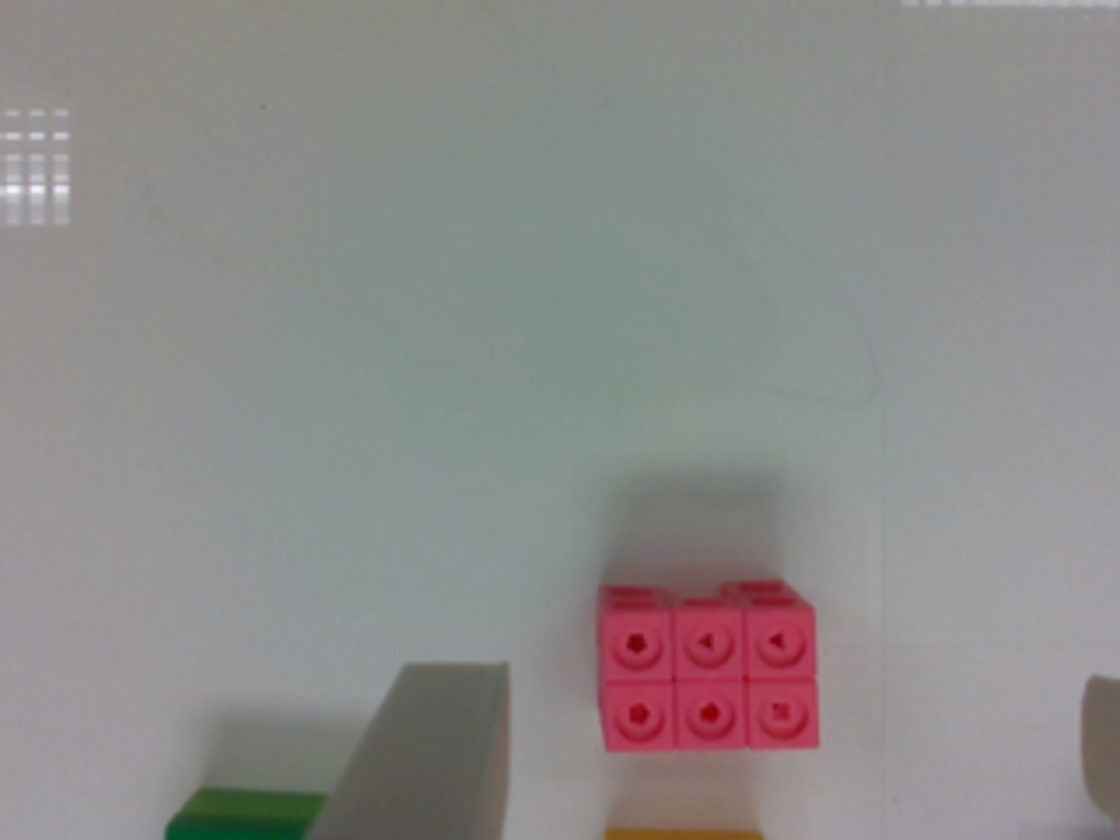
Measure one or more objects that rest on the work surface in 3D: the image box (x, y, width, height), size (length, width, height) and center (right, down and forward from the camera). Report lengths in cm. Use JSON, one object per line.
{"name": "pink toy block", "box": [598, 588, 74, 94], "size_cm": [2.2, 2.0, 3.8], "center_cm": [2.1, 6.1, 31.4]}
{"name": "pink toy block", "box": [721, 581, 95, 98], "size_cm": [2.2, 2.0, 3.8], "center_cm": [5.9, 5.9, 31.5]}

